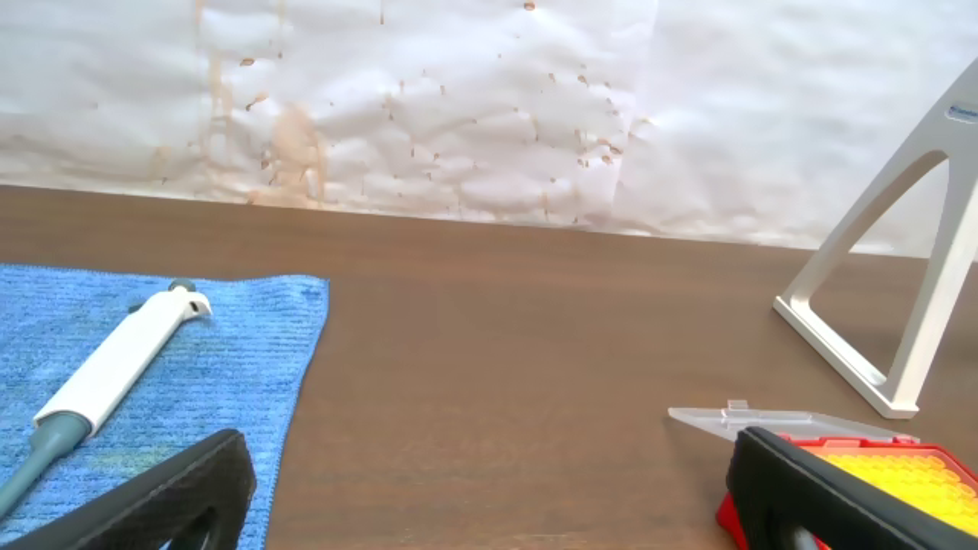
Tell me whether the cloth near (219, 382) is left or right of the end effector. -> left
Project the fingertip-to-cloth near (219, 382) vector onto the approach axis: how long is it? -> 18.4 cm
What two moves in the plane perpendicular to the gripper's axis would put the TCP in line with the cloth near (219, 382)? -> 18.8 cm to the left, 13.9 cm down
